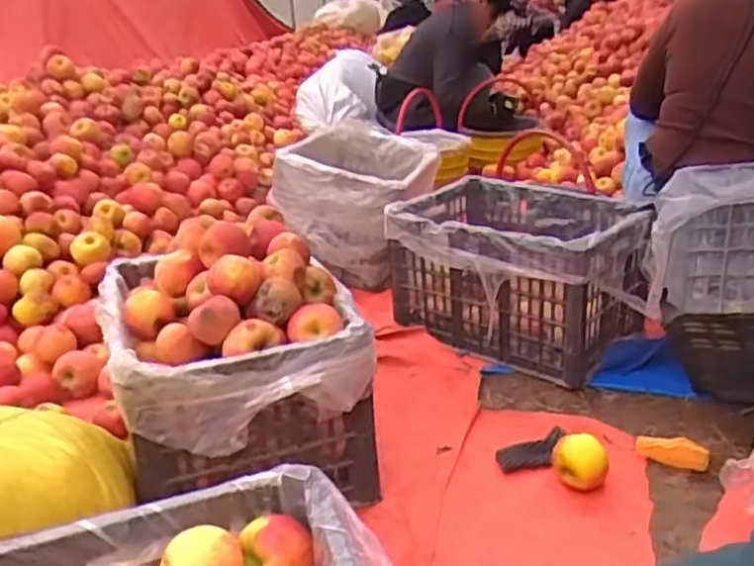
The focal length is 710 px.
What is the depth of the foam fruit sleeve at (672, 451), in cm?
118.1
